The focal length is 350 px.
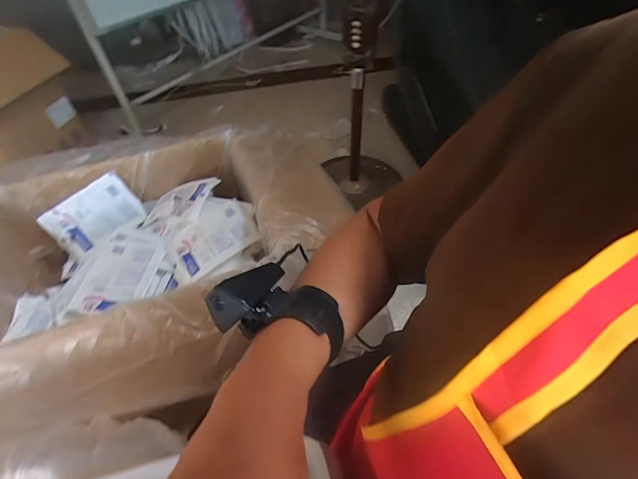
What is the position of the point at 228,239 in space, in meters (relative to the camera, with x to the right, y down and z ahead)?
(-0.188, 0.000, 0.726)

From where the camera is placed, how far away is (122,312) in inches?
20.87

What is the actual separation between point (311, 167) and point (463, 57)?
0.549 meters

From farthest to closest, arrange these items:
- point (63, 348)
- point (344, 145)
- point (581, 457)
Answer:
point (344, 145)
point (63, 348)
point (581, 457)

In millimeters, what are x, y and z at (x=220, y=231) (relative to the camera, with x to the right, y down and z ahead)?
(-208, -16, 733)

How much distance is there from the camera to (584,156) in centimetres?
16.6

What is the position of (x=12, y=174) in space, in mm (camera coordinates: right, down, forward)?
(-692, -148, 788)

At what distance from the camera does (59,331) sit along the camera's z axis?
517mm

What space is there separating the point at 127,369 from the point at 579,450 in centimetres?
58.7

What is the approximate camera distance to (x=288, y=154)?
0.861 metres

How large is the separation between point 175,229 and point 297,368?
65.1 centimetres

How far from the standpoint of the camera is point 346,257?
11.71 inches

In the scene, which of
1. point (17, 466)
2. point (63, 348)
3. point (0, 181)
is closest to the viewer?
point (17, 466)

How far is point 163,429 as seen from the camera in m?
0.443

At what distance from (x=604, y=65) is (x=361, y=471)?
1.211ft

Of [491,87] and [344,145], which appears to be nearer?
[491,87]

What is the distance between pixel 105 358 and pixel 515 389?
0.570 meters

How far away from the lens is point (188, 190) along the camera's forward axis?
857mm

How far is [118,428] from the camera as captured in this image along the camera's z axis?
1.631 ft

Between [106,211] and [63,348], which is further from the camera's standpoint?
[106,211]

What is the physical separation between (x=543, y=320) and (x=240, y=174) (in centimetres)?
74.5

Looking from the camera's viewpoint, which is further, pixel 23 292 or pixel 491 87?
pixel 491 87

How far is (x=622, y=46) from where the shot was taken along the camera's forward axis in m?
0.156
